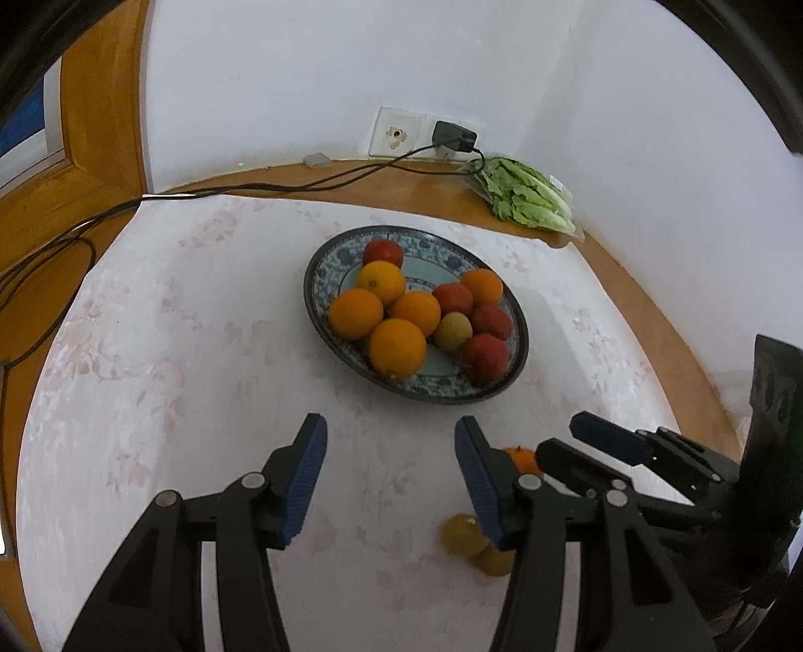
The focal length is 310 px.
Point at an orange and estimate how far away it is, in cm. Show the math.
Location: (419, 309)
Edges: (399, 298), (439, 322)
Size in pixels = √((439 - 399)² + (322 - 298)²) = 47 px
True size ≈ 3.0 cm
Depth = focal length × true size / size in pixels = 310 × 3.0 / 47 = 19.8 cm
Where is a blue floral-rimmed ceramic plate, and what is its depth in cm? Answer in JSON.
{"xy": [433, 261], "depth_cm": 27.2}
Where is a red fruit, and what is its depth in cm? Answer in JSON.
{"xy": [489, 318], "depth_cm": 20.6}
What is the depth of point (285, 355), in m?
0.18
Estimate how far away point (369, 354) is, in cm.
17.2
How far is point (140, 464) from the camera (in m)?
0.12
